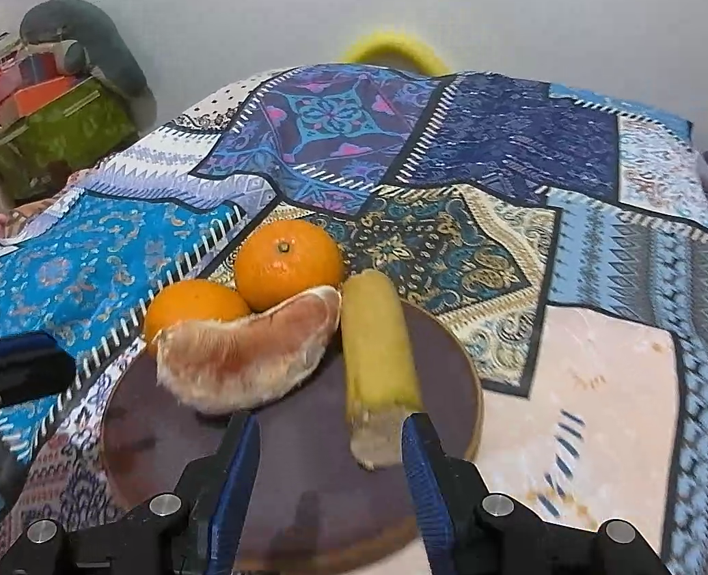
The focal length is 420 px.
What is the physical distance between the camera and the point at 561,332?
23.2 cm

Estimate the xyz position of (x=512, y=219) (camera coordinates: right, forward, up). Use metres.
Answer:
(0.127, 0.318, 0.056)

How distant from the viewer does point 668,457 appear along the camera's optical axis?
16.0 centimetres

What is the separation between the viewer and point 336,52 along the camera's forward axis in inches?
44.96

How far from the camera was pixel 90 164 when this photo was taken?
4.073 feet

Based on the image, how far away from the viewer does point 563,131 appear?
370 mm

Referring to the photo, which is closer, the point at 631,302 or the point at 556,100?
the point at 631,302

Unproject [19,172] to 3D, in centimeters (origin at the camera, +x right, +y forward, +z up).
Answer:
(-118.6, 112.7, 45.0)

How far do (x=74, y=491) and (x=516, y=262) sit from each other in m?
0.32

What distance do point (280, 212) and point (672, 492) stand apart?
1.152ft

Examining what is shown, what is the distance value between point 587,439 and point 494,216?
0.641ft

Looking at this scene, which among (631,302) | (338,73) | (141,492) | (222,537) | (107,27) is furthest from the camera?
(107,27)

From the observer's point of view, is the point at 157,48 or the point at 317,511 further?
the point at 157,48

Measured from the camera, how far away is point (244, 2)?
41.95 inches

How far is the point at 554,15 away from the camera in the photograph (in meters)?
0.88

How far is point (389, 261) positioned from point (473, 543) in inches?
9.64

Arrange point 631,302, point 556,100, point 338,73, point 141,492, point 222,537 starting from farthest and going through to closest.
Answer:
1. point 338,73
2. point 556,100
3. point 631,302
4. point 141,492
5. point 222,537

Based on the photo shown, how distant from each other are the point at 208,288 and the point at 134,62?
4.748 ft

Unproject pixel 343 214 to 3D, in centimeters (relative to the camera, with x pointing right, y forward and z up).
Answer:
(-0.9, 35.6, 6.2)

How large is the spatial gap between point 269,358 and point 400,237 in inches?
6.01

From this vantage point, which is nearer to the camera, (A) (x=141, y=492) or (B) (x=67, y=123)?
(A) (x=141, y=492)

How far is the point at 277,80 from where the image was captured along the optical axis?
18.75 inches

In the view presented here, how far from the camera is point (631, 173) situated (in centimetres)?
33.0
